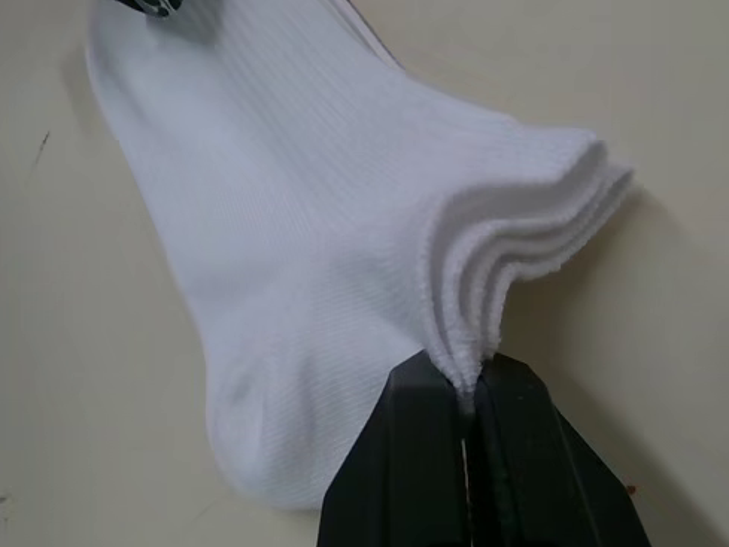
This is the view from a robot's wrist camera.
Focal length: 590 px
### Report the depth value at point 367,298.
Roughly 0.109 meters from the viewpoint.

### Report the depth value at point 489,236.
Roughly 0.093 meters from the viewpoint.

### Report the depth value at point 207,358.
Roughly 0.142 meters from the viewpoint.

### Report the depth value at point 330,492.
Roughly 0.065 meters from the viewpoint.

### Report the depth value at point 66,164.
Roughly 0.218 meters from the viewpoint.

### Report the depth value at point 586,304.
Roughly 0.104 meters from the viewpoint.

